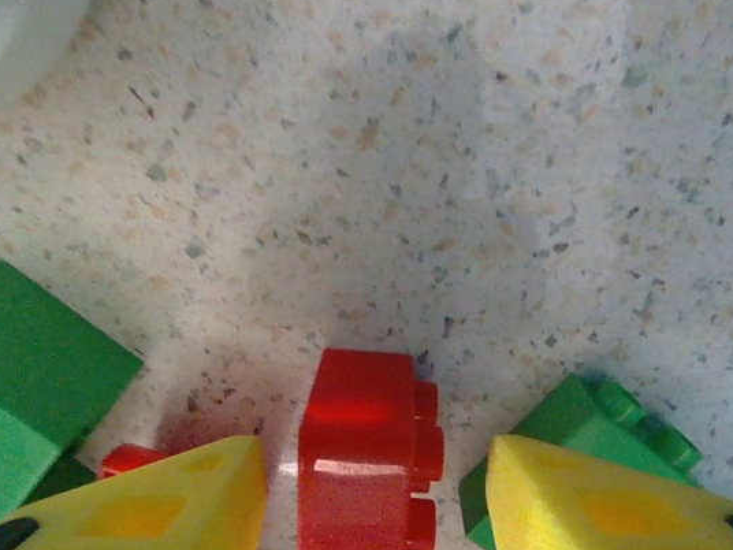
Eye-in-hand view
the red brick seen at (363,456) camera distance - 3.6 in
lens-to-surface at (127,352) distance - 4.7 in
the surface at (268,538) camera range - 5.3 in
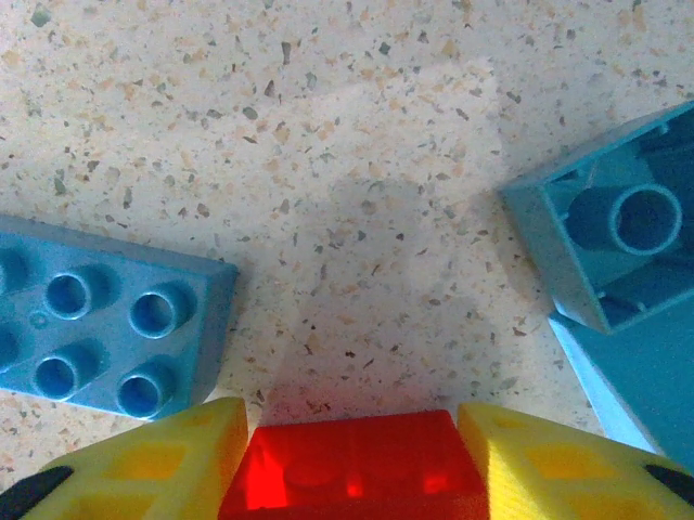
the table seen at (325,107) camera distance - 3.8 in
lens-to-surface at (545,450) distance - 2.7 in
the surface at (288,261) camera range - 3.9 in
